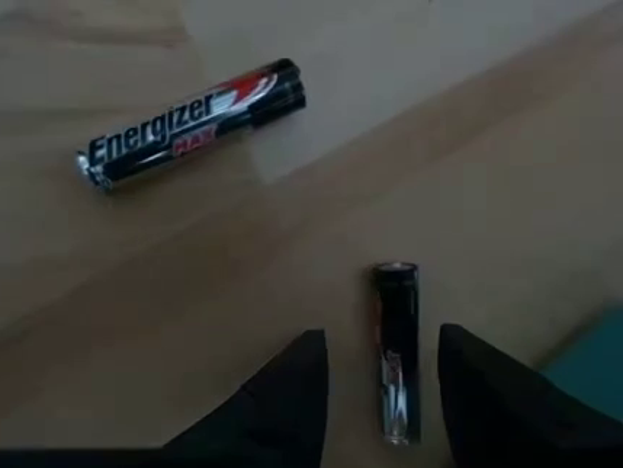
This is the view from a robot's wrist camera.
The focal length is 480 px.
Input: In this image, would the small dark battery at x=395, y=314 be right or left of the black Energizer battery at x=192, y=124?
[A] right
[B] left
Output: A
Input: From the black Energizer battery at x=192, y=124, is the small dark battery at x=395, y=314 down or up in the frame?
[A] down
[B] up
Output: A
